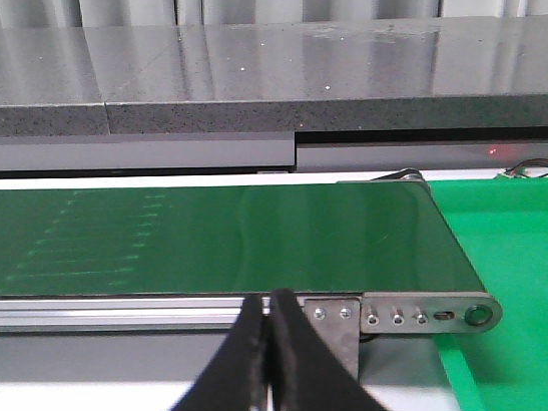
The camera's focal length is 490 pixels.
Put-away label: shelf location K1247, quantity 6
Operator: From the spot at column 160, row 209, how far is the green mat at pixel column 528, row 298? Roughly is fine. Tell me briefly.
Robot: Approximately 12 in.
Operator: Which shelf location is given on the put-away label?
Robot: The shelf location on the label is K1247.
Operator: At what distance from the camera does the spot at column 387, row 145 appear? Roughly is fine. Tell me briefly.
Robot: Roughly 24 in from the viewpoint.
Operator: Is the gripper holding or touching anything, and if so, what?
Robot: The gripper doesn't appear to be holding anything.
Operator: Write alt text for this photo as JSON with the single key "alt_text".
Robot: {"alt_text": "A blurry dark gripper in front of a flat green panel with a metal edge, with a grey stone-look slab behind."}
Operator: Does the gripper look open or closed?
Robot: It looks closed.
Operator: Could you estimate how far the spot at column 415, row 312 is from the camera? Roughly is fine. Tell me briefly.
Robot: About 12 in from the camera.
